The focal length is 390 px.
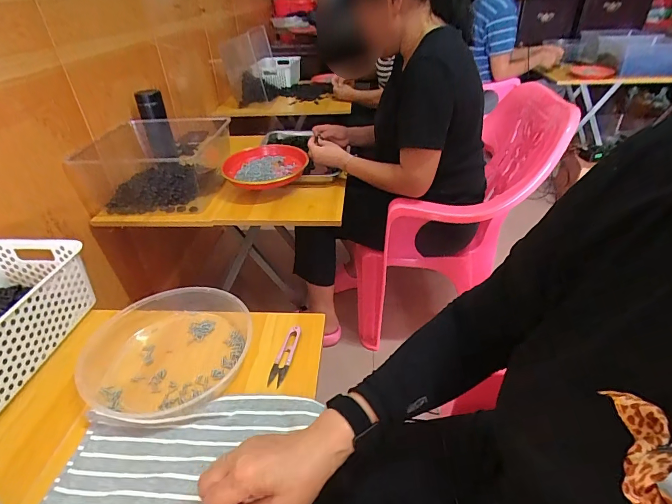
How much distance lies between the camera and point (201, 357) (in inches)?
22.47

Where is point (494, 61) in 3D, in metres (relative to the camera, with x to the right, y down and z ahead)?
(0.795, -0.958, 1.938)

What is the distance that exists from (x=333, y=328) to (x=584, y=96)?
1.984 m

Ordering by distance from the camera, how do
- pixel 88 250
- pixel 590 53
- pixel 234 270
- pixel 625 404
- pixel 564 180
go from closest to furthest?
pixel 625 404, pixel 88 250, pixel 234 270, pixel 564 180, pixel 590 53

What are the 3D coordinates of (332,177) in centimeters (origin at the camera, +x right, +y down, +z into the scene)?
(-1.0, -19.9, 102.4)

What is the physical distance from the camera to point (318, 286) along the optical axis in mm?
1161

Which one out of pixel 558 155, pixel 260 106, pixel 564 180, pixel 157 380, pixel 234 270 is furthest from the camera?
pixel 564 180

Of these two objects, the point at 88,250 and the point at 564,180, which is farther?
the point at 564,180

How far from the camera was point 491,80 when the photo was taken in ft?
6.548

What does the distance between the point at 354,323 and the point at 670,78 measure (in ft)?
6.971

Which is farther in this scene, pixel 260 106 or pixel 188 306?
pixel 260 106

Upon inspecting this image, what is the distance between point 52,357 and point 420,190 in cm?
76.4

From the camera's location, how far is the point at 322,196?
1.053 meters

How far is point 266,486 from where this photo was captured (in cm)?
33.6

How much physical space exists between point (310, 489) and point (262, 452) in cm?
5.3

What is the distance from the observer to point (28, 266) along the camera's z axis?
2.177 ft

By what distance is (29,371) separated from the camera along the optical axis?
53.8cm

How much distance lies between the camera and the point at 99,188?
952 mm

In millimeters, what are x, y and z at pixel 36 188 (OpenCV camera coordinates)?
(-615, -131, 793)

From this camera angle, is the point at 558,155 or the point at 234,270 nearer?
the point at 558,155

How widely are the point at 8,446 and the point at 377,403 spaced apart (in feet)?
1.622

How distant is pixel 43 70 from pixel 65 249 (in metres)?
0.440

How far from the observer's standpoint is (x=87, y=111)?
101.7 centimetres
